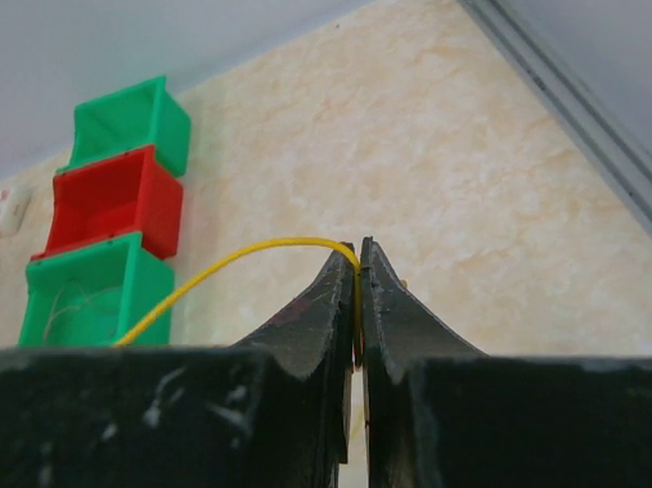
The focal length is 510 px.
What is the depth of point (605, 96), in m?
0.58
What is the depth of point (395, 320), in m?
0.09
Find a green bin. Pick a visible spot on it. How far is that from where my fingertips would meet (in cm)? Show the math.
Where the fingertips would meet: at (358, 252), depth ≈ 14.9 cm
Green bin: at (90, 292), depth ≈ 58.5 cm
Ahead = object depth - fingertip depth = 58.5 - 14.9 = 43.6 cm
Right of the fingertips ≈ -32.5 cm
Down from the fingertips ≈ 10.7 cm
Distance = √(ahead² + right² + down²) = √(43.6² + (-32.5)² + 10.7²) = 55.4 cm
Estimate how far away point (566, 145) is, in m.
0.53
